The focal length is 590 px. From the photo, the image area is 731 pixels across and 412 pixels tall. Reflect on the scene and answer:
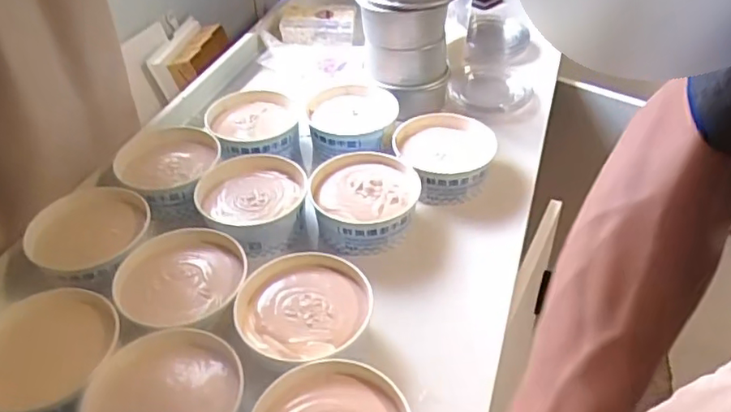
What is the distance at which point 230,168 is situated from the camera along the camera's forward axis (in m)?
0.883

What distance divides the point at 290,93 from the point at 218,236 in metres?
0.602

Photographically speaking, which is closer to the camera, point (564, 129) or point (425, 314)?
point (425, 314)

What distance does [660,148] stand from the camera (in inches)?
12.13

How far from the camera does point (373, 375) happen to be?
620 millimetres

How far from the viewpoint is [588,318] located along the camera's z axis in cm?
29.2

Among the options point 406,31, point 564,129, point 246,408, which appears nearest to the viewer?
point 246,408

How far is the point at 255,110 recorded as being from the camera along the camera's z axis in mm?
1016

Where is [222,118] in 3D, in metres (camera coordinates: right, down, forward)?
(-0.245, -0.150, 1.012)

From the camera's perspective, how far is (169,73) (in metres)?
1.212

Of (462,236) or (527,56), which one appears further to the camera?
(527,56)

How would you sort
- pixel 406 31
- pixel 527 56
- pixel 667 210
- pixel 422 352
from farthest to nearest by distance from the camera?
pixel 527 56, pixel 406 31, pixel 422 352, pixel 667 210

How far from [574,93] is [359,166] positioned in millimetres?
602

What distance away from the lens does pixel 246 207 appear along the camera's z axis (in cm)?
84.0

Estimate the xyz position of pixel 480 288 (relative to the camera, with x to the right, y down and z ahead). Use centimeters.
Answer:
(16.8, 11.9, 86.4)

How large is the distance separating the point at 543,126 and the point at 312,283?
1.906ft

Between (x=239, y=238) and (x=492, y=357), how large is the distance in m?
0.383

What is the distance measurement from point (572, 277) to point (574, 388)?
0.188 ft

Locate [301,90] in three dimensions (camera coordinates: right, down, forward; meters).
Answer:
(-0.143, -0.257, 1.319)

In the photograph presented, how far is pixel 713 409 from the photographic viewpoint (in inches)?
20.97

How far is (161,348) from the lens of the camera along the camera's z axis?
2.073ft

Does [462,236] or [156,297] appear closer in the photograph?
[156,297]

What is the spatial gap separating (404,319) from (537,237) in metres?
0.299
